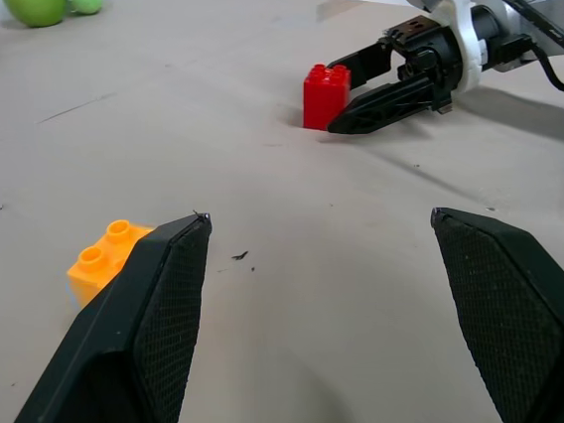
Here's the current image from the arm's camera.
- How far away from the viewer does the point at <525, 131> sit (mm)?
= 292
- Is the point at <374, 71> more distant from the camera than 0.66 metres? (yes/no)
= No
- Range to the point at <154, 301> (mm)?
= 65
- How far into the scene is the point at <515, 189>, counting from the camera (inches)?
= 9.3
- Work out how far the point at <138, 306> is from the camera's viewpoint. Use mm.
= 62
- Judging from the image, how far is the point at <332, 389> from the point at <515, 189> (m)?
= 0.175
